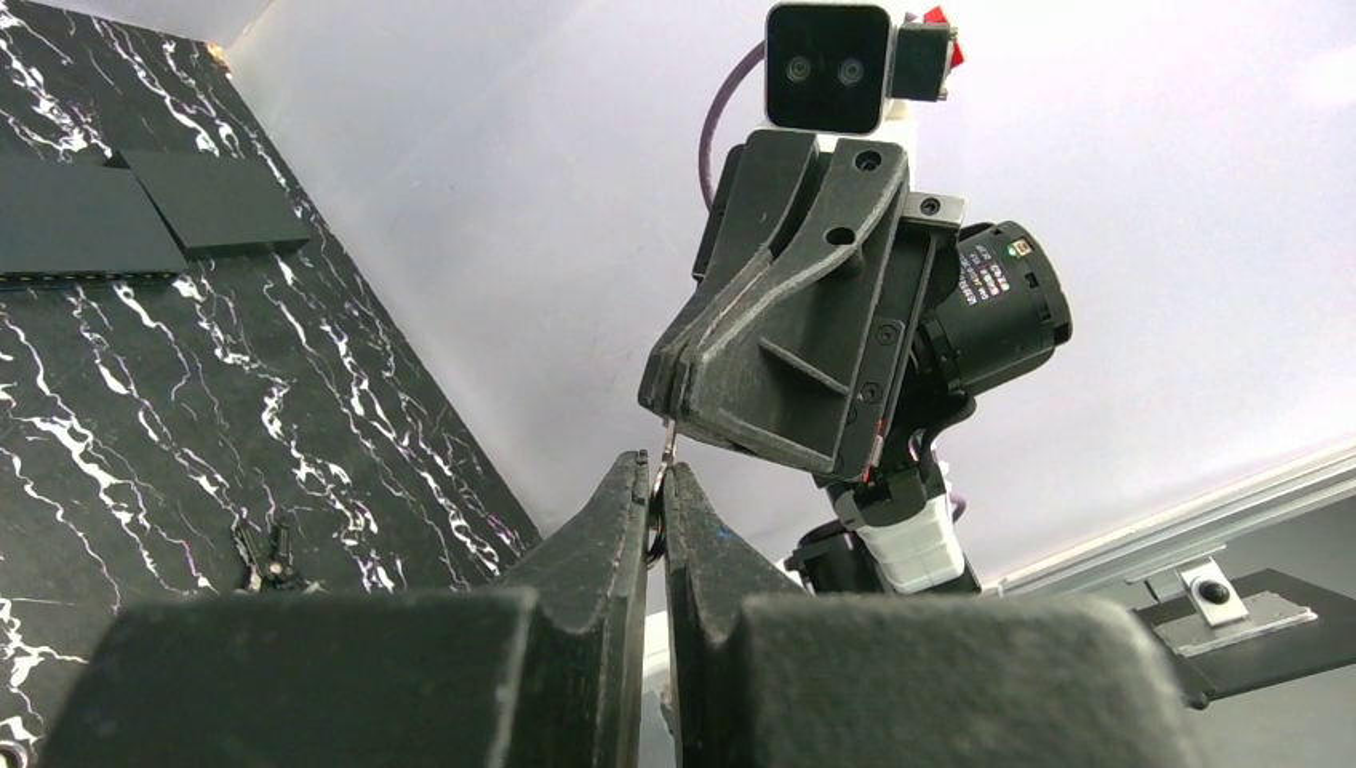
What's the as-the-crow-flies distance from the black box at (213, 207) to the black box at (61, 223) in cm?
Around 14.9 centimeters
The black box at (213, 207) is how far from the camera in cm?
Around 65.4 centimeters
